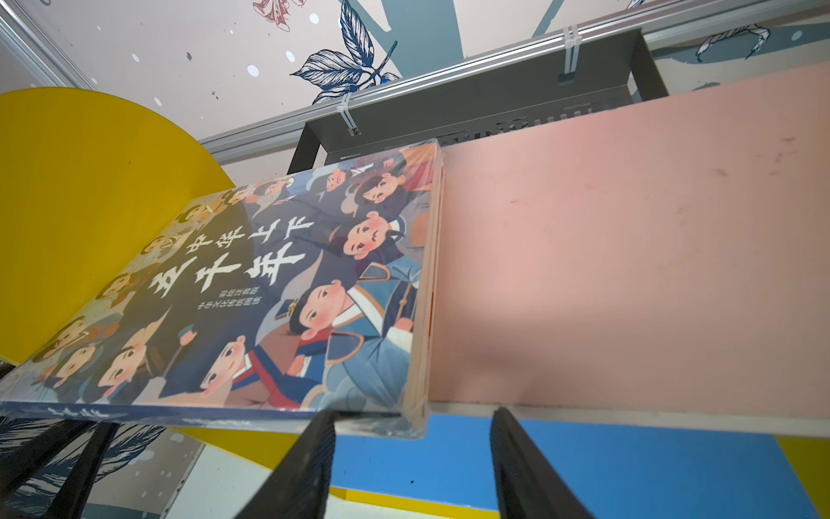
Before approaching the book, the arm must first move 66 millimeters to the left and 4 millimeters up.
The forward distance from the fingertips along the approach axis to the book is 44 millimeters.
